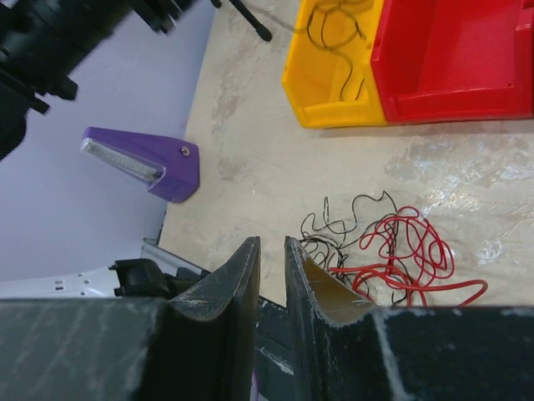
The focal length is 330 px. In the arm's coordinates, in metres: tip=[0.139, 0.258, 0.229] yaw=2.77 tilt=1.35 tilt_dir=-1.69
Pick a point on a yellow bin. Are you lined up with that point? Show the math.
Yellow bin: at (329, 85)
Where the gripper would land if lowered vertically: (453, 284)
Offset right in the picture ≈ -0.099 m
Offset up in the picture ≈ 0.261 m
Picture right, in the arm's axes = (cos(yaw), sin(yaw)) = (cos(2.77), sin(2.77)) = (-0.932, 0.363)
Picture up, in the arm's axes = (-sin(yaw), cos(yaw)) = (-0.363, -0.932)
Move = offset right · picture right + offset up · picture up = -0.099 · (-0.932, 0.363) + 0.261 · (-0.363, -0.932) = (-0.002, -0.279) m
Target = tip + move = (0.139, 0.258) + (-0.002, -0.279) = (0.137, -0.021) m
Length of the move = √((-0.002)² + (-0.279)²) = 0.279 m
Lined up (within 0.02 m)? 0.279 ≥ 0.02, so no
